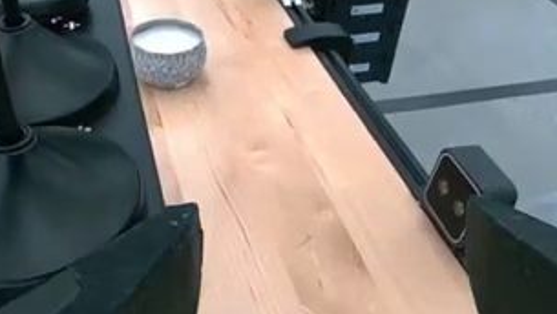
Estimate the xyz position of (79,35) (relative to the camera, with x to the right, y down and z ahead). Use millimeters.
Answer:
(-82, -50, 243)

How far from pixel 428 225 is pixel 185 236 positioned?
318 mm

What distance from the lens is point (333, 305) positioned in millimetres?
334

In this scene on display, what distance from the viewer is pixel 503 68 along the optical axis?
2.275 m

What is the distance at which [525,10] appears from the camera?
2.672m

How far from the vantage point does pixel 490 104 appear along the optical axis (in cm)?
207.3

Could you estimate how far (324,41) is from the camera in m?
0.548

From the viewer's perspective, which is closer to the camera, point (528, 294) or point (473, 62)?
point (528, 294)

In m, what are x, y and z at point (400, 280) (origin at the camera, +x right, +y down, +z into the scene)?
(0.072, 0.072, 0.351)

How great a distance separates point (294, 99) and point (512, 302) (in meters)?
0.398

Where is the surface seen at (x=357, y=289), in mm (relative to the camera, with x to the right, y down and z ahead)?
(45, 75, 343)

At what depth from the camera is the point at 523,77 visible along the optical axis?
2.226 meters

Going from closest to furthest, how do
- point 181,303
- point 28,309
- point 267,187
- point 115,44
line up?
1. point 28,309
2. point 181,303
3. point 115,44
4. point 267,187

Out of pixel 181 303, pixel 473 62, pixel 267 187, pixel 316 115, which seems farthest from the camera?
pixel 473 62

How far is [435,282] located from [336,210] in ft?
0.253

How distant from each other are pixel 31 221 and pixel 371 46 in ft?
2.272

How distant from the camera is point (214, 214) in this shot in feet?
1.246

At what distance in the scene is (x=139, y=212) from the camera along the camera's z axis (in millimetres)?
180

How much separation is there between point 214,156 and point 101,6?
158mm

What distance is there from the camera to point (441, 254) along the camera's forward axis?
367mm

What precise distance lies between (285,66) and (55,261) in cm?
37.8

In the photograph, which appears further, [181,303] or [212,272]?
[212,272]
